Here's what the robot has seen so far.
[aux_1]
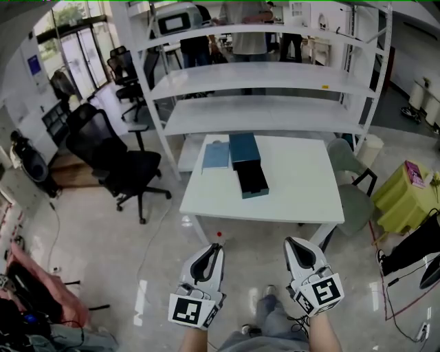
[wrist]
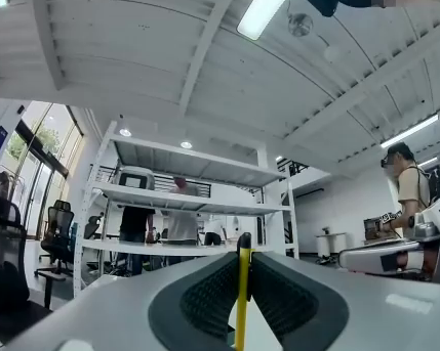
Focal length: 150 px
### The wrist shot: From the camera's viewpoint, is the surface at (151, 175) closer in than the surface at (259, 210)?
Yes

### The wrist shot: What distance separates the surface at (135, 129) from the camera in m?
5.28

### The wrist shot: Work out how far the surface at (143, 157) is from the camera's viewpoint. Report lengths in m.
1.50

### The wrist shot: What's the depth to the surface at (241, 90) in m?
1.87

